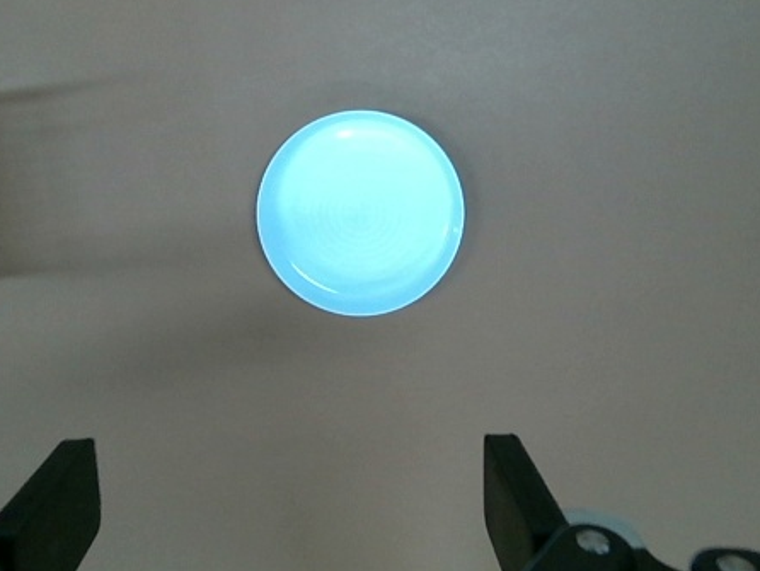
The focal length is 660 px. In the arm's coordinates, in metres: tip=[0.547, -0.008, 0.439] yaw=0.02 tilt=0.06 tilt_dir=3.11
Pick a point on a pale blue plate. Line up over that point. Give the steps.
Pale blue plate: at (358, 215)
Where the gripper would land: (345, 220)
Offset right in the picture ~ 0.012 m
Offset up in the picture ~ 0.004 m
Picture right, in the arm's axes = (cos(yaw), sin(yaw)) = (cos(0.02), sin(0.02)) = (1.000, 0.020)
Picture up, in the arm's axes = (-sin(yaw), cos(yaw)) = (-0.020, 1.000)
Move = offset right * picture right + offset up * picture up = 0.012 * (1.000, 0.020) + 0.004 * (-0.020, 1.000) = (0.012, 0.004) m
Goal = tip + move = (0.547, -0.008) + (0.012, 0.004) = (0.559, -0.004) m
Length of the move = sqrt(0.012**2 + 0.004**2) = 0.013 m
Lined up before moving (within 0.02 m)? 0.013 < 0.02, so yes
